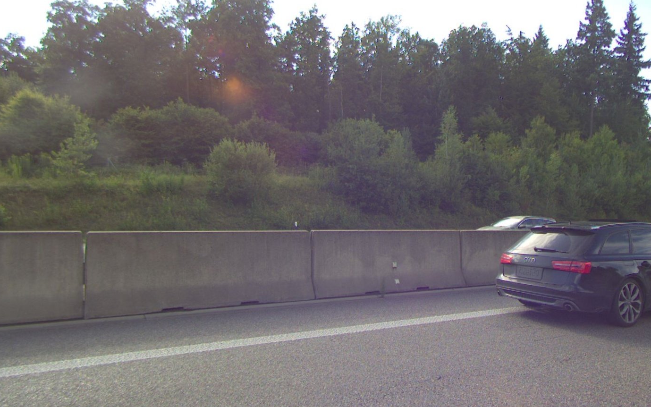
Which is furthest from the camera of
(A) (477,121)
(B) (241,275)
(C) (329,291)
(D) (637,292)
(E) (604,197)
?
(A) (477,121)

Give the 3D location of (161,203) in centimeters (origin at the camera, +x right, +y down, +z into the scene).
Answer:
(-956, 1, 2807)

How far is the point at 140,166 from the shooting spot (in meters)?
33.2

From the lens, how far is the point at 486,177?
40.2 metres

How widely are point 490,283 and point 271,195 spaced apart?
2608 centimetres

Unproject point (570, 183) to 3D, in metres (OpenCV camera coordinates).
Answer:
(22.98, -1.81, 42.08)

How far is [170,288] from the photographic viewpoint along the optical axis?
23.8 feet

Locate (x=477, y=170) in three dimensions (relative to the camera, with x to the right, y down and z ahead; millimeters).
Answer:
(13580, -2855, 40499)

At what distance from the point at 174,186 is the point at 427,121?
5087cm

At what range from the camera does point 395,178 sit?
3627 cm

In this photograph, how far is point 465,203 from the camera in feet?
129

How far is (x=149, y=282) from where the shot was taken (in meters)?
7.18

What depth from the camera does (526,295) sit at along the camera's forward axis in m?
6.40

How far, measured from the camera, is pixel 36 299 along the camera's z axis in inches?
257

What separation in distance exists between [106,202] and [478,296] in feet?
79.3

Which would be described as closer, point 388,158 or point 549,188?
point 388,158

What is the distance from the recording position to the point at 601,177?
46.9m

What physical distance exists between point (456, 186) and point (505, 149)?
19.6 meters

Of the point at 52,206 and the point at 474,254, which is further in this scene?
the point at 52,206

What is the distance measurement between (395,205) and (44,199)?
22.3m

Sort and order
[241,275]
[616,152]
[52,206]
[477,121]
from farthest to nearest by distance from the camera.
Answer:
[477,121] > [616,152] > [52,206] > [241,275]

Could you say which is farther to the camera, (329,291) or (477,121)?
(477,121)

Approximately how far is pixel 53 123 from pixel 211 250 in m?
32.0
